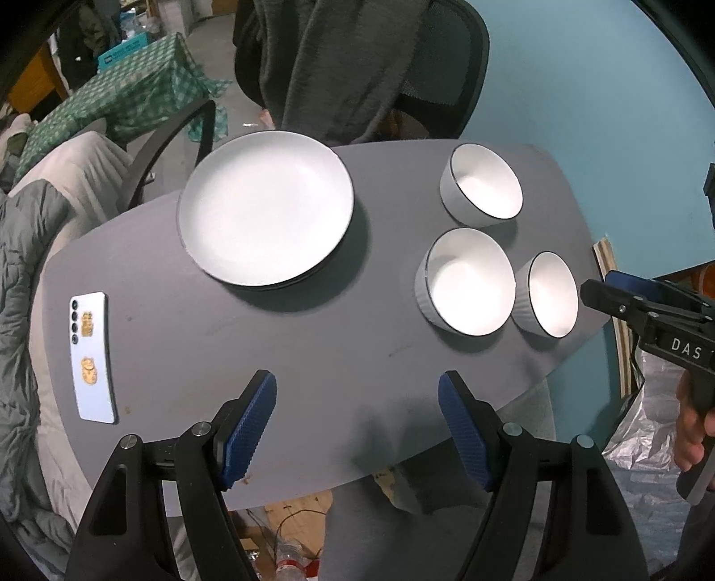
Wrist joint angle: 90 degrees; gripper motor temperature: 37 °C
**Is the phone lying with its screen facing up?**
No, its back with the camera lenses is facing up.

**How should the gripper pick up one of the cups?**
Gently, by the rim or sides.

**So how far away from us is the dark garment at column 358, row 66 in this picture, in inches? A rough figure will do. Just the number.**
13

**distance from camera to the spot at pixel column 281, row 523, in inches? A rough figure will do. Just the number.**
31

**Depth to the spot at pixel column 456, row 258, please. (in inches) A rough figure will do. Just the number.**
12

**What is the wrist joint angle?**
The wrist joint angle is 90 degrees.

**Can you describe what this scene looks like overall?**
A grey table holds a round white dish, three white cups with dark rims and a phone. A chair with a dark grey cloth over it stands behind the table, with bedding on the left and a blue wall on the right. Black gripper jaws with blue pads reach in from the bottom.

**Find the depth of the grey table at column 313, row 349. (in inches) A rough figure will do. Just the number.**
10

